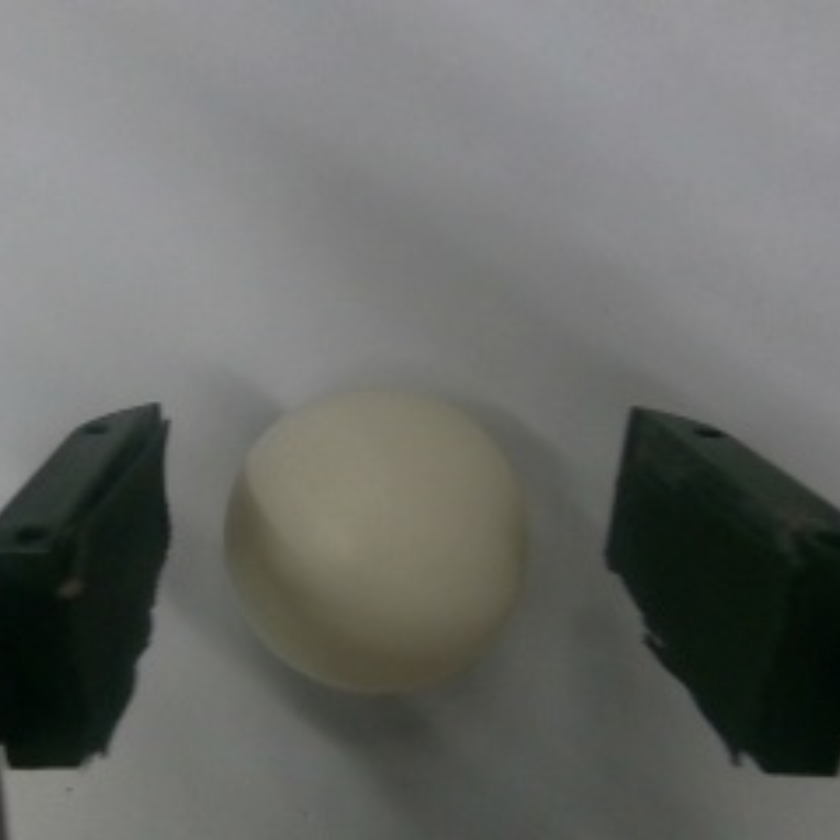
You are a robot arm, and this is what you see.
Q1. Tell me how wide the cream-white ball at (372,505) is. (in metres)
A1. The cream-white ball at (372,505): about 0.037m.

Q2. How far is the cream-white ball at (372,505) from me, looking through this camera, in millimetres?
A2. Depth: 89mm.

